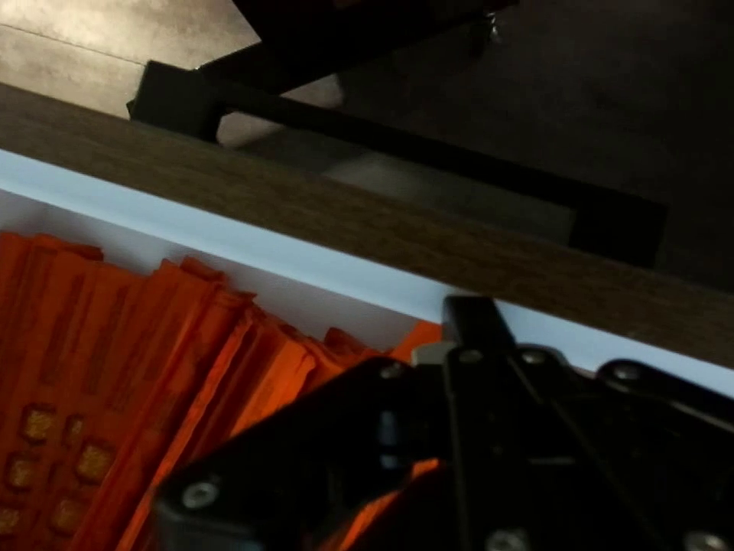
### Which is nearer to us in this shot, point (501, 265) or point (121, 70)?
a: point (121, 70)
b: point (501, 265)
b

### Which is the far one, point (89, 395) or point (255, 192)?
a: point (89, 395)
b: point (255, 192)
a

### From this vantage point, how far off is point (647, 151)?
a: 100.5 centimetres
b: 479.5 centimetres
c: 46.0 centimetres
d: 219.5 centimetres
a

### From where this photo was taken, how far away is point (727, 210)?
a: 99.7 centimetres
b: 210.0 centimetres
a

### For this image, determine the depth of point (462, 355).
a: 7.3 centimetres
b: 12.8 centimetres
b

